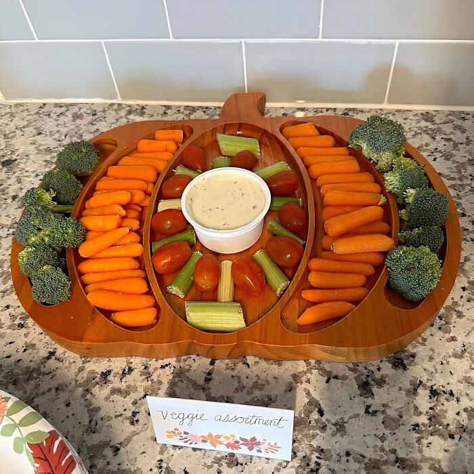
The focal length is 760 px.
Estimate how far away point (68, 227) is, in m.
0.737
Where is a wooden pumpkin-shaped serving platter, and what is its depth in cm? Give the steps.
Location: (265, 310)
Edges: (14, 266), (458, 259)
Apparent size = √((458 - 14)² + (266 - 259)²) = 444 px
Physical size ≈ 40.6 cm
Distance from the camera = focal length · physical size / apparent size = 760 · 40.6 / 444 = 69.5 cm
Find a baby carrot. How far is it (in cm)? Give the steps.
Location: (340, 267)
Edges: (308, 263), (374, 271)
Apparent size = √((374 - 308)² + (271 - 263)²) = 66 px
Physical size ≈ 6.3 cm
Distance from the camera = focal length · physical size / apparent size = 760 · 6.3 / 66 = 72.5 cm
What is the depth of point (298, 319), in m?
0.686
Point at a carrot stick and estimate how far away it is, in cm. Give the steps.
Location: (119, 300)
Edges: (87, 298), (154, 303)
Apparent size = √((154 - 87)² + (303 - 298)²) = 67 px
Physical size ≈ 6.3 cm
Distance from the camera = focal length · physical size / apparent size = 760 · 6.3 / 67 = 71.5 cm
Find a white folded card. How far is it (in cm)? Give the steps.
Location: (223, 426)
Edges: (152, 416), (291, 436)
Apparent size = √((291 - 152)² + (436 - 416)²) = 140 px
Physical size ≈ 11.7 cm
Distance from the camera = focal length · physical size / apparent size = 760 · 11.7 / 140 = 63.5 cm
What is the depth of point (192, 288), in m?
0.728
